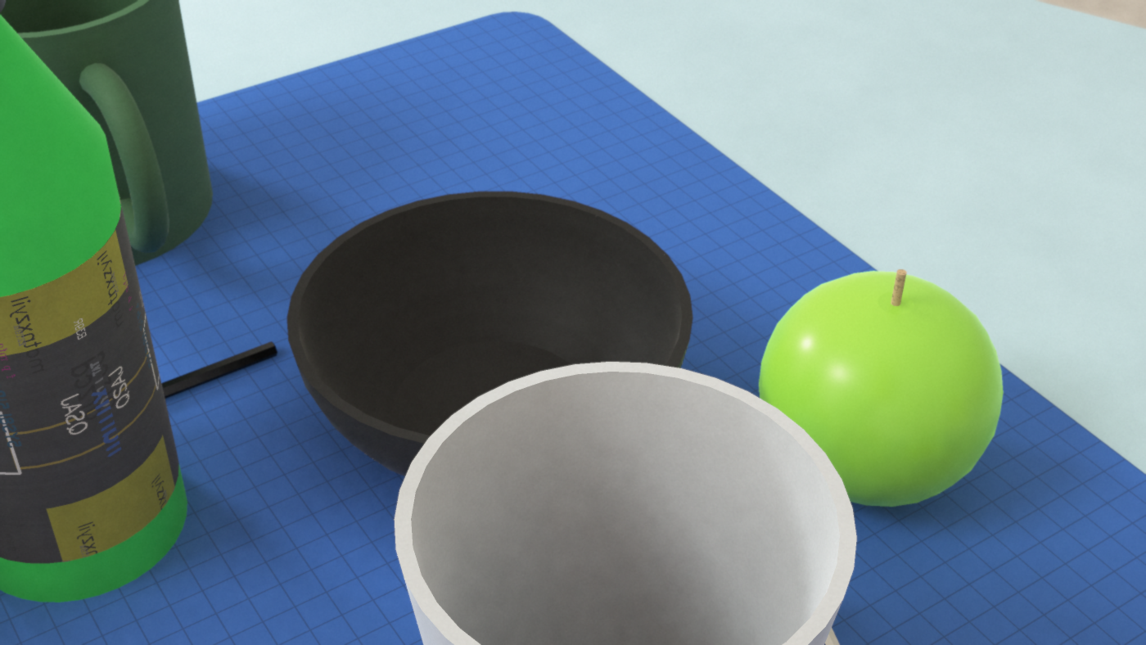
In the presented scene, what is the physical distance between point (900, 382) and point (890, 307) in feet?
0.072

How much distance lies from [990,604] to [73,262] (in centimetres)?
24.0

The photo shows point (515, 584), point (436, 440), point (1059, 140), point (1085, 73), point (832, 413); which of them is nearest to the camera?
point (436, 440)

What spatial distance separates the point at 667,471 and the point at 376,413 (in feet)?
0.442

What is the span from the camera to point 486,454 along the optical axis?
0.294m

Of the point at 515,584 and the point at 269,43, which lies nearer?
the point at 515,584

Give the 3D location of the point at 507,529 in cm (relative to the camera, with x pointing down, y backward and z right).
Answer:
(4.3, -30.8, -1.4)

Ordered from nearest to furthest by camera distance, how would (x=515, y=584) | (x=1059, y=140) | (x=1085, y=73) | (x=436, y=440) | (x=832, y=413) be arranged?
(x=436, y=440) → (x=515, y=584) → (x=832, y=413) → (x=1059, y=140) → (x=1085, y=73)

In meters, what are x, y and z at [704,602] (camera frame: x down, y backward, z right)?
(0.061, -0.321, 0.029)

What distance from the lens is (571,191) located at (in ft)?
1.705

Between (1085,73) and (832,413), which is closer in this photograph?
(832,413)

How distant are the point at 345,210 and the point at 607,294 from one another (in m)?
0.116

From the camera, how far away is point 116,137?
1.386 ft

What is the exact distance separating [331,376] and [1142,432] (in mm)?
235

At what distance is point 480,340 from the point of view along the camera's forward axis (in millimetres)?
450

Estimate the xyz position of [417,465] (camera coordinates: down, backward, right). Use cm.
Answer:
(2.7, -27.6, -2.9)

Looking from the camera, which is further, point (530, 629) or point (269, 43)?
point (269, 43)

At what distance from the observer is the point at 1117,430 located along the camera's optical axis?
0.432 m

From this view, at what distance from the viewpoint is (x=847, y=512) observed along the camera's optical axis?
268 millimetres

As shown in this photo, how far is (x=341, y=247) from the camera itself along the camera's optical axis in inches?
16.72

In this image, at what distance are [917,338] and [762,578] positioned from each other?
9.7cm

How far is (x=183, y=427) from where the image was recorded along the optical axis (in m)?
0.426

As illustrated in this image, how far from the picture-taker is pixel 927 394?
0.368m
